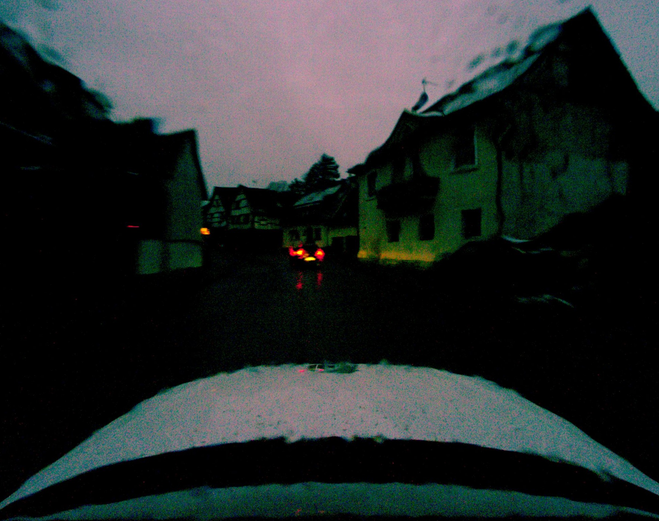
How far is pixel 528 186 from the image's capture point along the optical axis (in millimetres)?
12345

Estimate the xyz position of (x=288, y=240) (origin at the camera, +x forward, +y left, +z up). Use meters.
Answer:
(42.59, 5.41, 2.61)

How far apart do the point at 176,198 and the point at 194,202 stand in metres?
1.79

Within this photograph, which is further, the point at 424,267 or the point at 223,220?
the point at 223,220

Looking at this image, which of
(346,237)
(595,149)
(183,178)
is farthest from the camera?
(346,237)

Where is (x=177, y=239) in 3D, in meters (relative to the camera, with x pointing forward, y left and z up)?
(11.51, 5.45, 0.75)

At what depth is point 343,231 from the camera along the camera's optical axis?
3330 cm

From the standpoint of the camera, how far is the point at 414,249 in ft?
56.3

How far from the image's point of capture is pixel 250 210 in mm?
42827

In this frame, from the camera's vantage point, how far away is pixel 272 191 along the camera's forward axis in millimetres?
48494

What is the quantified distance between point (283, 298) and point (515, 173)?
32.1ft

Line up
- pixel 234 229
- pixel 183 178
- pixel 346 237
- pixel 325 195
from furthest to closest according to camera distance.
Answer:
1. pixel 234 229
2. pixel 325 195
3. pixel 346 237
4. pixel 183 178

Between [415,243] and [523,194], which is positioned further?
[415,243]

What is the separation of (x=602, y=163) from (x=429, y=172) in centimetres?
697

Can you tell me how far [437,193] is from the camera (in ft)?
50.7

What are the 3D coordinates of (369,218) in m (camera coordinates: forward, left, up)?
(21.67, -2.68, 2.78)

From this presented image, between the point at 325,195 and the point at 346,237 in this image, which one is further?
the point at 325,195

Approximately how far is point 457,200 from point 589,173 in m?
5.28

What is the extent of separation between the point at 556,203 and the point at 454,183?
3957 mm

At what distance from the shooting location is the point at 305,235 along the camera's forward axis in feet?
128

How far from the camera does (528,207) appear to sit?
1232 centimetres

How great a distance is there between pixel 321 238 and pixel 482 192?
24446mm

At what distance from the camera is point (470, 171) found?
13552 millimetres
